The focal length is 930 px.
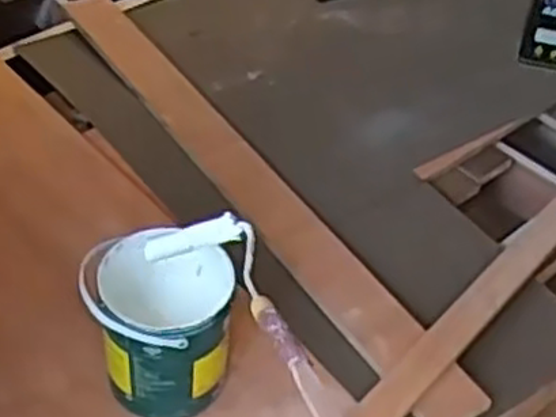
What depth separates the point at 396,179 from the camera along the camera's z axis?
1628 millimetres

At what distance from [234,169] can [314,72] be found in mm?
359

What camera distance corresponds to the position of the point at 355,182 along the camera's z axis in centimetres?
160.8

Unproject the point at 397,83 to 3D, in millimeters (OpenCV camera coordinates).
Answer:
(235, -246, 1828)

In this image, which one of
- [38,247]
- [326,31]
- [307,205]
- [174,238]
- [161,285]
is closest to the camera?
[174,238]

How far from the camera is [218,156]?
62.82 inches

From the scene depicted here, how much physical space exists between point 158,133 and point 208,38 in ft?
1.102

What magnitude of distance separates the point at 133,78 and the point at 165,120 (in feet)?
0.367

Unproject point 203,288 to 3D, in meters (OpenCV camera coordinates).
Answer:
(-0.100, 0.107, 1.235)

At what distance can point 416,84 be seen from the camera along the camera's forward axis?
183.1 centimetres

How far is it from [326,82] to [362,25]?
0.221m

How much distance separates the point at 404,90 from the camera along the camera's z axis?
1818mm

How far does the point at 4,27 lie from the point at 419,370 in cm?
123.8

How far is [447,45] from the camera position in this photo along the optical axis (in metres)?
1.918

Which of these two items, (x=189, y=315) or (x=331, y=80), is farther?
(x=331, y=80)

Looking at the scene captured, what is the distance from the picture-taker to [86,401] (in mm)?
1225

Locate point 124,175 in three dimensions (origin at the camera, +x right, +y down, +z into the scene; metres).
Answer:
(-0.258, -0.055, 1.545)

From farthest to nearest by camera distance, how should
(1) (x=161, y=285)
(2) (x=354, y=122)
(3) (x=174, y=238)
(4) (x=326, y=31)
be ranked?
(4) (x=326, y=31) → (2) (x=354, y=122) → (1) (x=161, y=285) → (3) (x=174, y=238)

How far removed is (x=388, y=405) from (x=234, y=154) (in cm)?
55.0

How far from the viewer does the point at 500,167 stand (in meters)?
1.780

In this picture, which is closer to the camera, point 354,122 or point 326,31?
point 354,122

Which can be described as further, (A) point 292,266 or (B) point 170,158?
(B) point 170,158

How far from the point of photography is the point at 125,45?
69.97 inches
